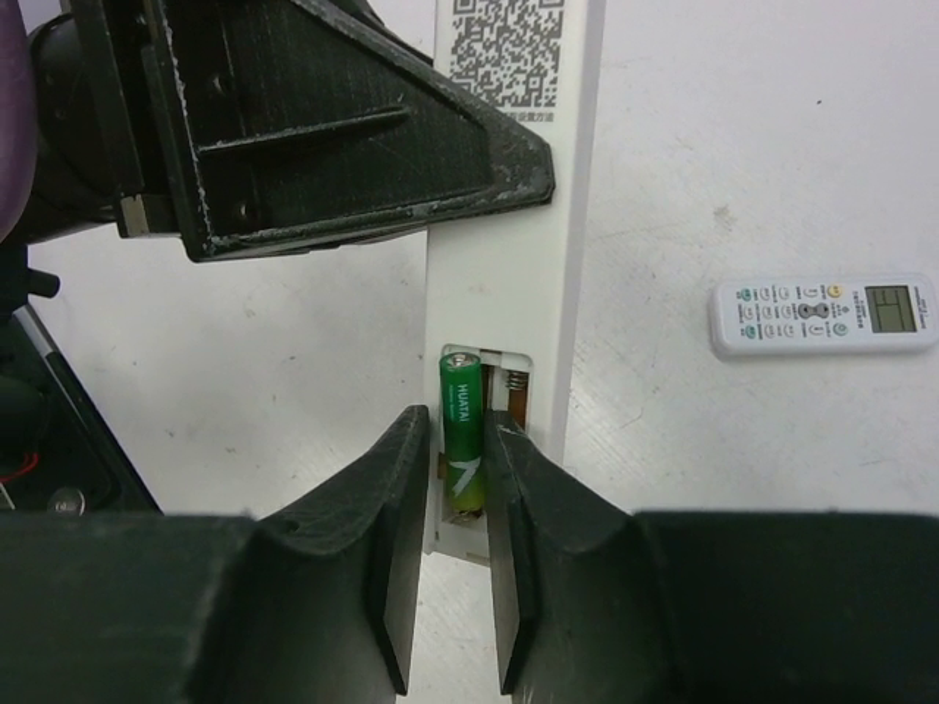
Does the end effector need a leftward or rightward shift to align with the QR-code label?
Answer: right
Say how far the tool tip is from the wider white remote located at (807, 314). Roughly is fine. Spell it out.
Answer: twelve inches
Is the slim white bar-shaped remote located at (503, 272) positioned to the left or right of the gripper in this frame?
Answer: right
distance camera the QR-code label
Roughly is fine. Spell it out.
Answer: five inches
